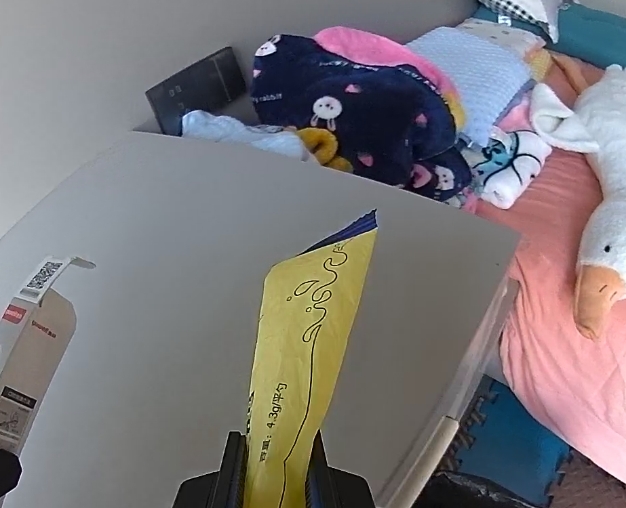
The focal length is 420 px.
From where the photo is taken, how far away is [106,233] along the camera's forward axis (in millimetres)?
357

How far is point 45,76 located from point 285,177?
1.078 ft

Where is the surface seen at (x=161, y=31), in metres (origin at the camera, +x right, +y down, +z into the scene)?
(-0.198, -0.326, 0.502)

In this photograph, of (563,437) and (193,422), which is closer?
(193,422)

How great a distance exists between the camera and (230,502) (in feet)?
0.252

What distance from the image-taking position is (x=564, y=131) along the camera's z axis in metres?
0.745

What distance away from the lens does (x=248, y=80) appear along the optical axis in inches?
25.87

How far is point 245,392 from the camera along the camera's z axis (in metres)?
0.224

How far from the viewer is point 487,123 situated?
2.266 feet

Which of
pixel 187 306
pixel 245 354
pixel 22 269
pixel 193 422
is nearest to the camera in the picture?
pixel 193 422

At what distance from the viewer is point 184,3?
1.667ft

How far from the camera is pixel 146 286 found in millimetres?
295

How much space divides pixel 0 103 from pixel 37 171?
0.341 ft

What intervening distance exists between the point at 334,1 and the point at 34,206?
0.696m

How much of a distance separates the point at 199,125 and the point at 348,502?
1.885 ft

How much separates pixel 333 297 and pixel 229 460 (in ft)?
0.174

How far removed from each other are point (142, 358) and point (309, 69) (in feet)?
1.524

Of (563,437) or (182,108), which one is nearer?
(182,108)

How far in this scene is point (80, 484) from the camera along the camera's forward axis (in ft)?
0.623

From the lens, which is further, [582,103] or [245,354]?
[582,103]

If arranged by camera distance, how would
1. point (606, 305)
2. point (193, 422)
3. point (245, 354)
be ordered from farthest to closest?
point (606, 305) → point (245, 354) → point (193, 422)

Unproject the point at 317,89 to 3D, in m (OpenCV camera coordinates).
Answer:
(0.010, -0.226, 0.539)

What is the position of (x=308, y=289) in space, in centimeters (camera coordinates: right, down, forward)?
(-0.1, 1.0, 12.1)
